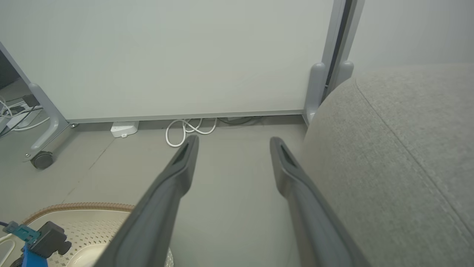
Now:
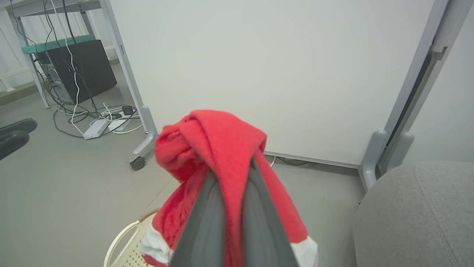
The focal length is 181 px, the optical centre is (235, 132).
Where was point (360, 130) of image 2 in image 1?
[297, 67]
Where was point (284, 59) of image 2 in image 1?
out of view
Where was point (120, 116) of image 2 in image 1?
[22, 109]
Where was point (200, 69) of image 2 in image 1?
[84, 14]
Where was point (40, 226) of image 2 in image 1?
out of view
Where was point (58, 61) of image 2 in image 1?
out of view
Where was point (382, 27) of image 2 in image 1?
out of view
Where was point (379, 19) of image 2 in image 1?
out of view
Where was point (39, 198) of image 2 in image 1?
out of view
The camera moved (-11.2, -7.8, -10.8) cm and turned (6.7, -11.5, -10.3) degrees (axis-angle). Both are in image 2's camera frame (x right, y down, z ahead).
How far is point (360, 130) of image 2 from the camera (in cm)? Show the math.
In image 1: (297, 67)
Lens distortion: small
Corrected for the turn = (297, 67) rotated by (-6.7, 11.5, 10.3) degrees = (348, 101)
Shift in y = 101 - 130 = -29 px
Pixels from centre = 101 - 132 = -31 px
Depth = (focal length * move down - pixels from centre * move ahead) / shift = (181 * (-7.8) - (-31) * (-10.8)) / (-29) = (-1411.8 - 334.8) / (-29) = -1746.6 / (-29) = 60.2 cm
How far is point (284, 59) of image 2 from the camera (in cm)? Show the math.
In image 1: out of view, so can't triangulate
Depth ~ 55.0 cm
